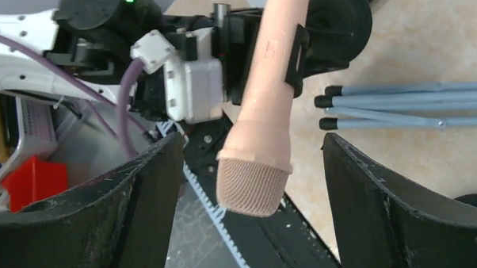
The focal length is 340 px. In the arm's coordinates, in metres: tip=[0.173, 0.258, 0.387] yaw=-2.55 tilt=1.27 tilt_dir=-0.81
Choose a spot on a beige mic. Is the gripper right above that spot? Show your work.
Beige mic: at (253, 156)
Where the gripper would land: (390, 191)
Error right in the image ≈ -0.028 m
Error up in the image ≈ 0.001 m
Image right, in the arm's axes = (cos(yaw), sin(yaw)) = (cos(-2.55), sin(-2.55)) = (-0.830, -0.558)
Image up, in the arm's axes = (-sin(yaw), cos(yaw)) = (0.558, -0.830)
Move = error right × image right + error up × image up = -0.028 × (-0.830, -0.558) + 0.001 × (0.558, -0.830) = (0.024, 0.015) m
Target = tip + move = (0.173, 0.258) + (0.024, 0.015) = (0.197, 0.273) m
Distance to move = √(0.024² + 0.015²) = 0.028 m
Lined up (within 0.02 m)? 0.028 ≥ 0.02, so no
